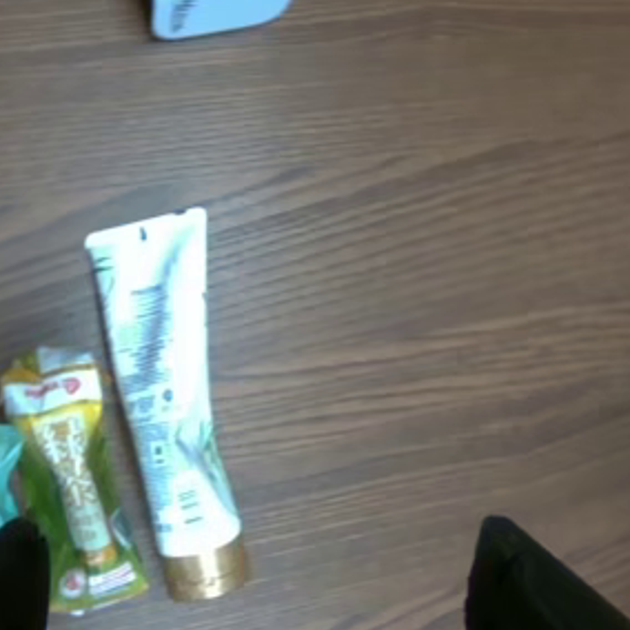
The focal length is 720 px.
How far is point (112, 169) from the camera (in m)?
0.439
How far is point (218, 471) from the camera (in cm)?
40.7
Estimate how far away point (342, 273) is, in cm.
46.8
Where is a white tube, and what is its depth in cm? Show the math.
Position in the image: (147, 256)
Opposite edges: (145, 223), (190, 598)
Apparent size = √((190 − 145)² + (598 − 223)²) = 378 px
True size ≈ 20.8 cm
Distance = focal length × true size / apparent size = 720 × 20.8 / 378 = 39.6 cm
